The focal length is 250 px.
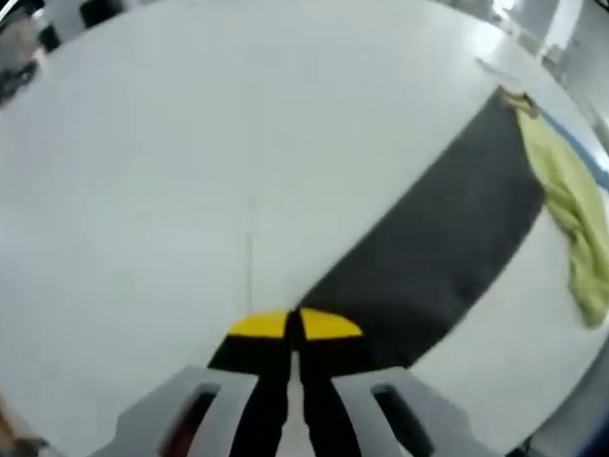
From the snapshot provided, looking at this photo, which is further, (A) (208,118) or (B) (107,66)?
(B) (107,66)

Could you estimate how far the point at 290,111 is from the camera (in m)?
0.22

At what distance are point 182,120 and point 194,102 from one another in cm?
2.9

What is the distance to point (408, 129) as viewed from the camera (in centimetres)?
22.5

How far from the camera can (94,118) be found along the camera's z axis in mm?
220

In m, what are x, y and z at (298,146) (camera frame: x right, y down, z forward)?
(-0.005, -0.071, 0.207)

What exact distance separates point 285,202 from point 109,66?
45.9cm

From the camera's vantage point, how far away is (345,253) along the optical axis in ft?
0.56

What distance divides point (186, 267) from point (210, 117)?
5.93 inches

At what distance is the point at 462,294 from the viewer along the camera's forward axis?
15.8 centimetres

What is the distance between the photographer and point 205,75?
248 mm

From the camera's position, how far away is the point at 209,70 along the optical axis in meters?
0.25

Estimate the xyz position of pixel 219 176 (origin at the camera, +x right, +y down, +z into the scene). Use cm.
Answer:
(-6.9, -4.2, 19.1)

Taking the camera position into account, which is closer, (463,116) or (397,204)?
(397,204)

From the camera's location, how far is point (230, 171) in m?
0.19

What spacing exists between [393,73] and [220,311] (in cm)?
33.5

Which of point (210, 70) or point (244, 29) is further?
point (244, 29)
